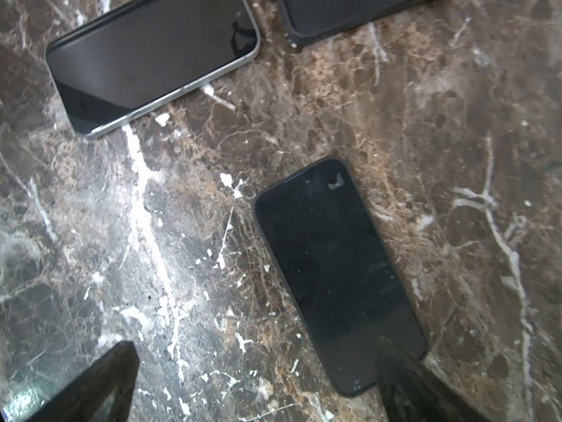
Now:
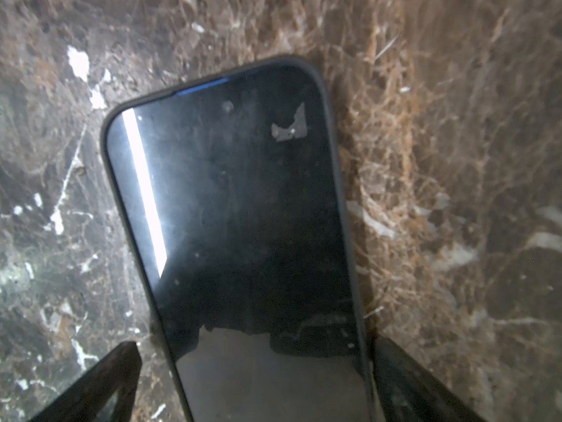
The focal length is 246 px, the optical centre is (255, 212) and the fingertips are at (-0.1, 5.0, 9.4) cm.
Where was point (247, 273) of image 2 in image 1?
[331, 254]
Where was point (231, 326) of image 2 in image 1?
[330, 286]
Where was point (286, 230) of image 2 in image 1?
[345, 228]
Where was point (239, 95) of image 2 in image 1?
[311, 176]
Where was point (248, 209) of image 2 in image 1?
[325, 222]
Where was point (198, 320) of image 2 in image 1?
[312, 289]
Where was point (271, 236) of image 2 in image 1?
[338, 232]
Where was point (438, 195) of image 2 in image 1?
[406, 195]
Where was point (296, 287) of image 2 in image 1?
[357, 255]
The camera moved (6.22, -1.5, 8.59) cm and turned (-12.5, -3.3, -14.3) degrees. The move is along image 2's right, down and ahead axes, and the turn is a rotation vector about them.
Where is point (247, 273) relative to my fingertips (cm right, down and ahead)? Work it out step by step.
Match in image 1: (331, 254)
Lens distortion: small
With the camera's turn undone = (331, 254) rotated by (12.5, 3.3, 14.3) degrees = (339, 220)
Shift in x = 339 - 247 = 92 px
Pixels from centre = 339 - 255 = 84 px
Depth = (focal length * move right - pixels from centre * move ahead) / shift = (246 * 6.22 - 84 * 8.59) / 92 = (1530.12 - 721.56) / 92 = 808.56 / 92 = 8.8 cm
Right of the camera ≈ -0.3 cm
Down from the camera ≈ 2.0 cm
Offset = (right, down, depth) - fingertips = (-0.3, 2.0, 8.8) - (-0.1, 5.0, 9.4) = (-0.2, -3.0, -0.6) cm
Would the fingertips close on that exact spot? no
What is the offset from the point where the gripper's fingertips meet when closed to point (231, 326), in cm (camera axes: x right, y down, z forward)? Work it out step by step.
Match in image 1: (330, 286)
Lens distortion: small
With the camera's turn undone = (330, 286) rotated by (12.5, 3.3, 14.3) degrees = (328, 249)
Shift in x = 328 - 231 = 97 px
Pixels from centre = 328 - 255 = 73 px
Depth = (focal length * move right - pixels from centre * move ahead) / shift = (246 * 6.22 - 73 * 8.59) / 97 = (1530.12 - 627.07) / 97 = 903.05 / 97 = 9.3 cm
Right of the camera ≈ -0.9 cm
Down from the camera ≈ 4.0 cm
Offset = (right, down, depth) - fingertips = (-0.9, 4.0, 9.3) - (-0.1, 5.0, 9.4) = (-0.8, -1.0, -0.1) cm
Would the fingertips close on that exact spot? yes
